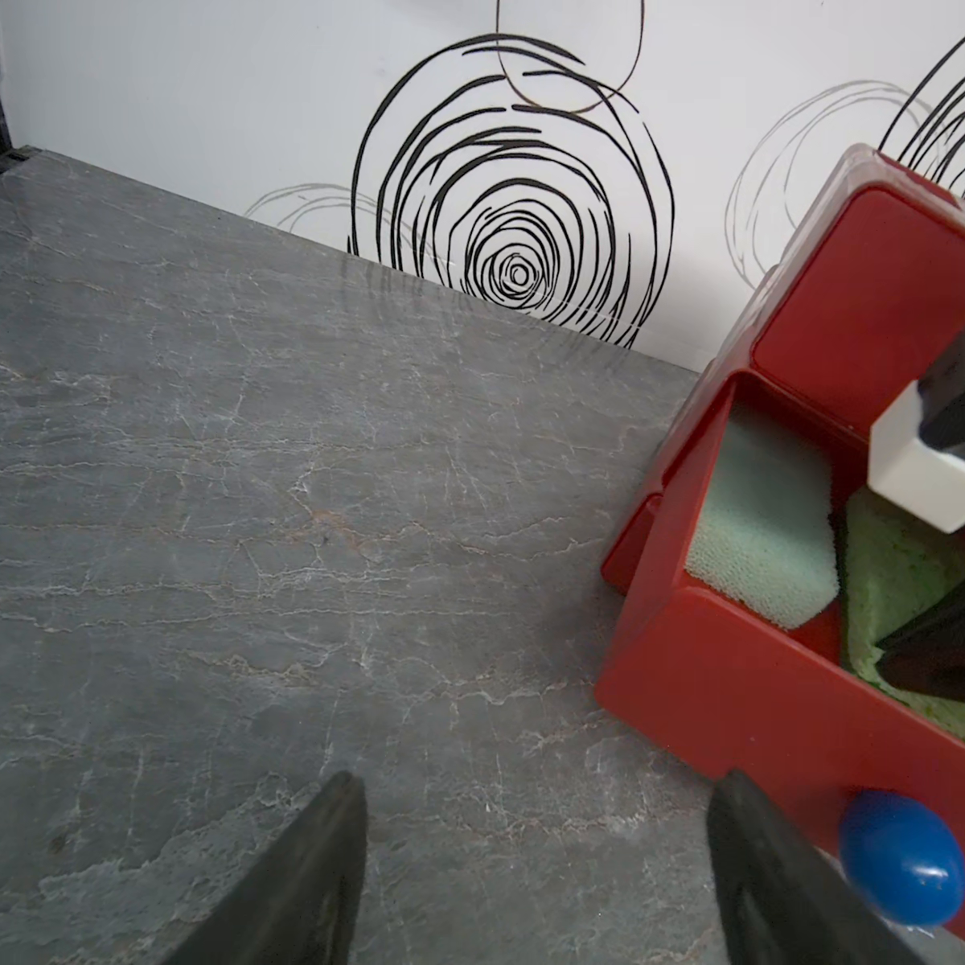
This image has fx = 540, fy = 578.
Q: In this wrist-cam shot, is the light green sponge at x=761, y=548 on the left or the right side of the fingers? Tell me briefly.
A: Looks like right.
Q: Is the round blue knob on the gripper's right or left side? Tell me briefly.
A: Right, as far as I can tell.
Q: Along the direction of approach, how far does the light green sponge at x=761, y=548 lie ahead of the tips (centimeters)? Tell me briefly.
A: Approx. 13.0 centimetres.
Q: How much more must the gripper move forward for its fingers to be level with the round blue knob (centimeters)? Tell me briefly.
A: Approximately 2.0 centimetres.
Q: I'm the arm. In my wrist camera, how far is the round blue knob above or below where I'm pointing (centimeters)? Tell me briefly.
A: You need 5.1 centimetres down.
